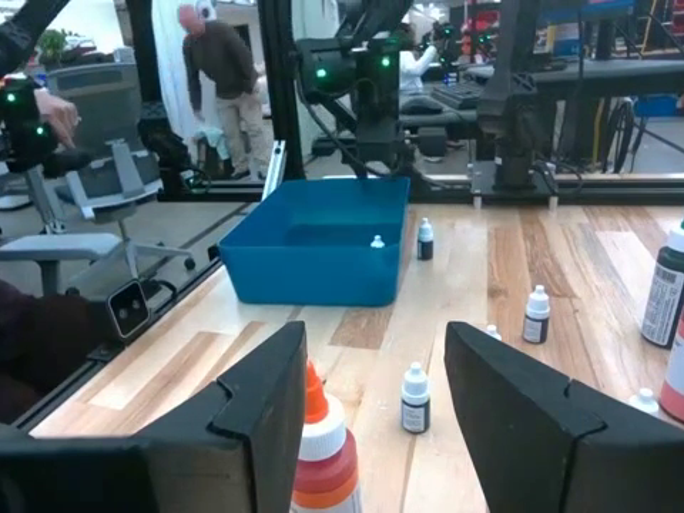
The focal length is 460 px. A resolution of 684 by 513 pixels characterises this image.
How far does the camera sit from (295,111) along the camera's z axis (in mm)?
746

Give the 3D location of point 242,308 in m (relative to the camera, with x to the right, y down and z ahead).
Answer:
(-0.104, 0.054, 0.480)

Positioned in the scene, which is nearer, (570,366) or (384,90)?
(570,366)

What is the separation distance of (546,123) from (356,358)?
1.593 feet

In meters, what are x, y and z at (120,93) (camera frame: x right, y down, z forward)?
(-0.884, -0.650, 1.815)

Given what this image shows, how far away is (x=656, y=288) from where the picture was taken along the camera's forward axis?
1.199 feet

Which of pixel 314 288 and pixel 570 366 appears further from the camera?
pixel 314 288

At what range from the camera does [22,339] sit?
0.458 meters

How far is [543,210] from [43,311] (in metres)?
0.647

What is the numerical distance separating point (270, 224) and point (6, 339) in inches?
12.46

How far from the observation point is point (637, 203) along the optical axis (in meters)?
0.663

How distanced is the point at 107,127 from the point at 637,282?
188.6 cm

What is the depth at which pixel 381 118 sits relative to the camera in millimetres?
577

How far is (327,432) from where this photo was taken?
0.626 feet

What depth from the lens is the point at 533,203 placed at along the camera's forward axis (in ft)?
2.283

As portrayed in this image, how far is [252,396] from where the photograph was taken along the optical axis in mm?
69

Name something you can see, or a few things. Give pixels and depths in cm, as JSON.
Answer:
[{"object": "orange-capped bottle", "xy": [319, 455], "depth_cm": 19.2}]

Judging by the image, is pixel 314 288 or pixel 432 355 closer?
pixel 432 355
